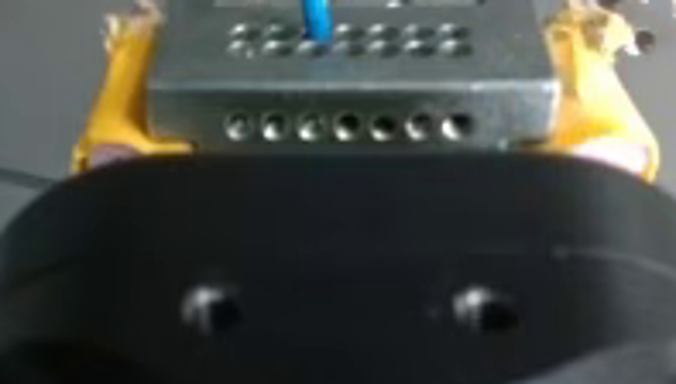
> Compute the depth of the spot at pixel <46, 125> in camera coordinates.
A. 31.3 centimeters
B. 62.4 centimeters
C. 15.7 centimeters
A
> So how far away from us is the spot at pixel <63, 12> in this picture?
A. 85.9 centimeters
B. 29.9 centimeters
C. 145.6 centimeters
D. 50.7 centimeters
B
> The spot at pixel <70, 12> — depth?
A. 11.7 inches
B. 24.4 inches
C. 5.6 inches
A
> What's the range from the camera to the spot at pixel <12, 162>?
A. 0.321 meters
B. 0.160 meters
A
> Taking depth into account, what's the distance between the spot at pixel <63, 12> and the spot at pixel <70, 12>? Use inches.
0.1 inches
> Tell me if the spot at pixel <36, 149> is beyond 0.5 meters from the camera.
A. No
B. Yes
A
